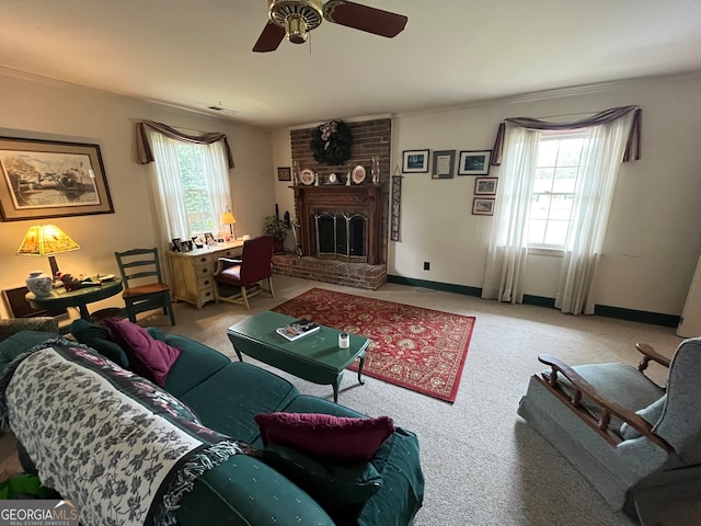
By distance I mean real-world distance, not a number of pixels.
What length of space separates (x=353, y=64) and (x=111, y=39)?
168cm

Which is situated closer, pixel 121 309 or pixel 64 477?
pixel 64 477

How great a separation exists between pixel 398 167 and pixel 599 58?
225 centimetres

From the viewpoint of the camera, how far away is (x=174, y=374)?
5.19 feet

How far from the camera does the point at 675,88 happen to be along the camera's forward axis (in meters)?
2.55

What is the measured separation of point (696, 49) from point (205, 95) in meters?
4.23

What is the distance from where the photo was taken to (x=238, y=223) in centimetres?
458

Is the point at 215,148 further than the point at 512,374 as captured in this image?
Yes

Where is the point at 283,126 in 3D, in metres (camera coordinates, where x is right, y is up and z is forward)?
(-1.15, 2.32, 4.68)

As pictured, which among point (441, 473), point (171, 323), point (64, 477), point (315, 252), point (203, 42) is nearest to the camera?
point (64, 477)

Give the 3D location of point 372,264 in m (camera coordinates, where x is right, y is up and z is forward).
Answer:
(0.36, -0.03, 4.41)

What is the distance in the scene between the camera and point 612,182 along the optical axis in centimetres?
286

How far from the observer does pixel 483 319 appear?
318 centimetres

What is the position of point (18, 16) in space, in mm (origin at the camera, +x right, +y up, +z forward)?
(-1893, 1400, 1568)

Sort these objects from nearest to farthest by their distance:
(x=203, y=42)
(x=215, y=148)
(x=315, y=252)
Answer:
(x=203, y=42) < (x=215, y=148) < (x=315, y=252)

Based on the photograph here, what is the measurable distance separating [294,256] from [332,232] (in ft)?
2.75

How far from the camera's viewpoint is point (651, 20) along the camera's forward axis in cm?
165

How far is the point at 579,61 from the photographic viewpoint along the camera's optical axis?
223cm

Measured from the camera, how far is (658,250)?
285cm

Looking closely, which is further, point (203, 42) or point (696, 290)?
point (696, 290)

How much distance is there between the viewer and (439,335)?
281 cm

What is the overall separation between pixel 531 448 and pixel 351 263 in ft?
10.7

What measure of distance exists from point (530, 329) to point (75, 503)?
137 inches
